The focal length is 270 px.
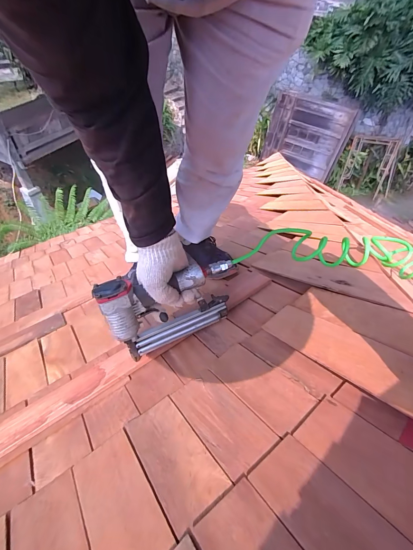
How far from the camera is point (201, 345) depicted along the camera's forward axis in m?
0.554

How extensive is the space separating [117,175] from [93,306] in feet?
1.864

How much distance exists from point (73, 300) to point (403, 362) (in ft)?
2.846

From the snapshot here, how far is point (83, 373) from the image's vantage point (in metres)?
0.540

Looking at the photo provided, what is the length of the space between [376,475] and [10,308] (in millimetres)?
1084

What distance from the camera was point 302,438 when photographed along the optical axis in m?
0.351

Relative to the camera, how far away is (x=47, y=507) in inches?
14.02

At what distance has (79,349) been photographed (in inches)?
25.13

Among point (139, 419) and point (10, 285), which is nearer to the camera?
point (139, 419)

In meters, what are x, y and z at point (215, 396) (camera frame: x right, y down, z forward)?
(0.014, 0.198, 0.439)

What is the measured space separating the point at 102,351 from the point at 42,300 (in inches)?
18.44

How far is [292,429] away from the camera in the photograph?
365 mm

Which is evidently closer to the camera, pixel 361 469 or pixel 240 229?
pixel 361 469

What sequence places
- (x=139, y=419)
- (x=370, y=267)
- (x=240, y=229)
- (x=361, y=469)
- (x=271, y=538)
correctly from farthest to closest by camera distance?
(x=240, y=229)
(x=370, y=267)
(x=139, y=419)
(x=361, y=469)
(x=271, y=538)

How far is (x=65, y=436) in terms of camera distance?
1.465 feet

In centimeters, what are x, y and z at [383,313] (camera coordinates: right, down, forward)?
(29.9, 6.5, 45.4)

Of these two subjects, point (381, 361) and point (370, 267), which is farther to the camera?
point (370, 267)

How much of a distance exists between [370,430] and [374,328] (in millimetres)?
162

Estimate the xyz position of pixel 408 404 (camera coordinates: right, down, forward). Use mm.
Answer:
(242, 155, 322)

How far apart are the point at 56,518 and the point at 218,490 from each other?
21.1 centimetres

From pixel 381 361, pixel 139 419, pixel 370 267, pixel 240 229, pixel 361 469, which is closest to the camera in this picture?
pixel 361 469

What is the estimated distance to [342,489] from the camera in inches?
11.63

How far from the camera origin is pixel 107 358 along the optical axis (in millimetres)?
569
